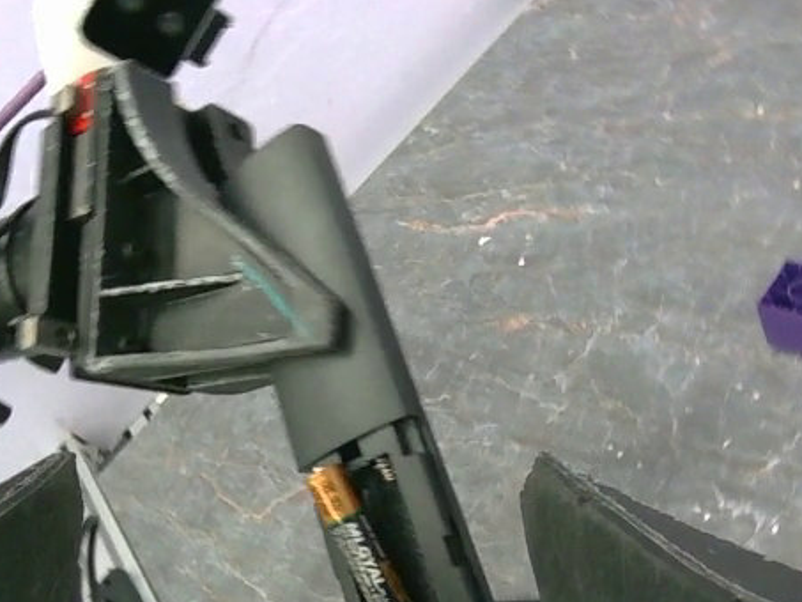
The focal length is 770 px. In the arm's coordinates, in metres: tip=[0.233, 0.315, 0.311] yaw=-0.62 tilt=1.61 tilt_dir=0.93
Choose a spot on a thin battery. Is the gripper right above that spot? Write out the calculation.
Thin battery: at (347, 524)
Spot straight below the gripper: (417, 562)
Offset right in the picture ≈ -0.013 m
Offset up in the picture ≈ 0.010 m
Picture right, in the arm's axes = (cos(yaw), sin(yaw)) = (cos(-0.62), sin(-0.62)) = (0.814, -0.581)
Picture up, in the arm's axes = (-sin(yaw), cos(yaw)) = (0.581, 0.814)
Move = offset right × picture right + offset up × picture up = -0.013 × (0.814, -0.581) + 0.010 × (0.581, 0.814) = (-0.005, 0.016) m
New position = tip + move = (0.233, 0.315) + (-0.005, 0.016) = (0.228, 0.331) m
Length of the move = √((-0.005)² + 0.016²) = 0.017 m
Lined up (within 0.02 m)? 0.017 < 0.02, so yes
